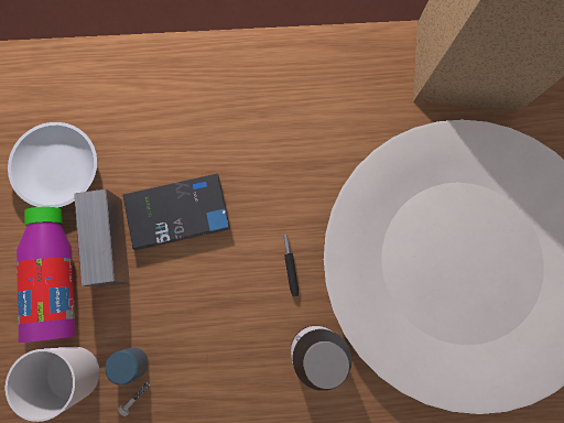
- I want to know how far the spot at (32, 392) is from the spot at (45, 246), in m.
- ~0.120 m
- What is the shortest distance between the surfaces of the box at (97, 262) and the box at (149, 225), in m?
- ~0.004 m
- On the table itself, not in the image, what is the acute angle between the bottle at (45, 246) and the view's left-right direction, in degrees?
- ~84 deg
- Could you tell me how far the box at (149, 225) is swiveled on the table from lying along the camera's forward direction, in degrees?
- ~76 deg
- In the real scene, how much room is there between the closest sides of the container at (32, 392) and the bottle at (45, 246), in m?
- ~0.007 m
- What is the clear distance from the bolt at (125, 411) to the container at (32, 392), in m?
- ~0.027 m
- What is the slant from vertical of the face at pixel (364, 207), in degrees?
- ~67 deg
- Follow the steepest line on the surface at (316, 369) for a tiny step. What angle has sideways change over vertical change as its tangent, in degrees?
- ~90 deg
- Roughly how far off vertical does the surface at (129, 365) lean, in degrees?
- ~89 deg
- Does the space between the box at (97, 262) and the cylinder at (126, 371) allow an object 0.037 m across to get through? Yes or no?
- yes
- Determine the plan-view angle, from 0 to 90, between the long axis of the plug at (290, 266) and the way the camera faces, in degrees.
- ~10 deg
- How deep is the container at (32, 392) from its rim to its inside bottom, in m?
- ~0.063 m
